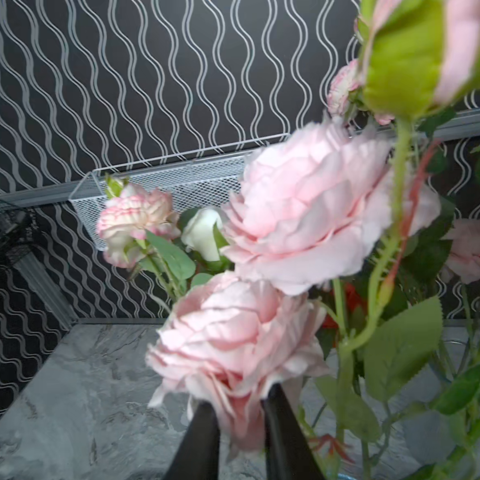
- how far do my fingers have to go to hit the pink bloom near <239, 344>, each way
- left: 0.0 cm / up: 1.7 cm / forward: 0.6 cm
